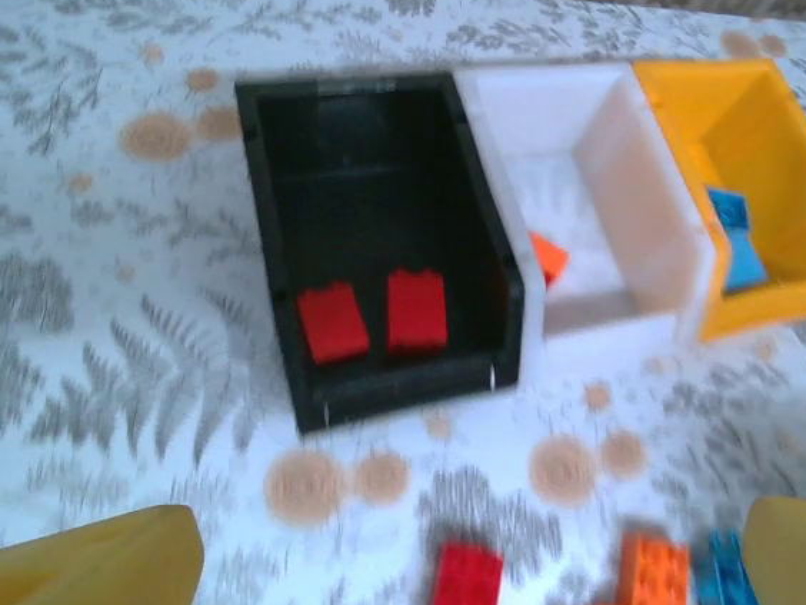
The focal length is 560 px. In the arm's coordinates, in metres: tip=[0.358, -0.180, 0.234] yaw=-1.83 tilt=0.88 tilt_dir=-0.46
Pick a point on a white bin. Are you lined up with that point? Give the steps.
White bin: pixel (629, 165)
Spot straight below the gripper: (371, 550)
Offset right in the picture ≈ 0.148 m
Offset up in the picture ≈ 0.227 m
Picture right, in the arm's axes = (cos(yaw), sin(yaw)) = (cos(-1.83), sin(-1.83)) = (-0.256, -0.967)
Picture up, in the arm's axes = (-sin(yaw), cos(yaw)) = (0.967, -0.256)
Move = offset right · picture right + offset up · picture up = 0.148 · (-0.256, -0.967) + 0.227 · (0.967, -0.256) = (0.182, -0.201) m
New position = tip + move = (0.358, -0.180) + (0.182, -0.201) = (0.540, -0.381) m
Distance to move = √(0.182² + (-0.201)²) = 0.271 m
Lined up (within 0.02 m)? 0.271 ≥ 0.02, so no
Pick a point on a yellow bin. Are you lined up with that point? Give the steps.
Yellow bin: pixel (779, 165)
Spot straight below the gripper: (371, 550)
Offset right in the picture ≈ 0.267 m
Offset up in the picture ≈ 0.248 m
Picture right, in the arm's axes = (cos(yaw), sin(yaw)) = (cos(-1.83), sin(-1.83)) = (-0.256, -0.967)
Picture up, in the arm's axes = (-sin(yaw), cos(yaw)) = (0.967, -0.256)
Move = offset right · picture right + offset up · picture up = 0.267 · (-0.256, -0.967) + 0.248 · (0.967, -0.256) = (0.171, -0.322) m
New position = tip + move = (0.358, -0.180) + (0.171, -0.322) = (0.529, -0.502) m
Distance to move = √(0.171² + (-0.322)²) = 0.365 m
Lined up (within 0.02 m)? 0.365 ≥ 0.02, so no
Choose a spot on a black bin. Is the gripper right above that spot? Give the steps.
Black bin: pixel (272, 236)
Spot straight below the gripper: (371, 550)
Offset right in the picture ≈ -0.059 m
Offset up in the picture ≈ 0.133 m
Picture right, in the arm's axes = (cos(yaw), sin(yaw)) = (cos(-1.83), sin(-1.83)) = (-0.256, -0.967)
Picture up, in the arm's axes = (-sin(yaw), cos(yaw)) = (0.967, -0.256)
Move = offset right · picture right + offset up · picture up = -0.059 · (-0.256, -0.967) + 0.133 · (0.967, -0.256) = (0.144, 0.023) m
New position = tip + move = (0.358, -0.180) + (0.144, 0.023) = (0.502, -0.157) m
Distance to move = √(0.144² + 0.023²) = 0.146 m
Lined up (within 0.02 m)? 0.146 ≥ 0.02, so no
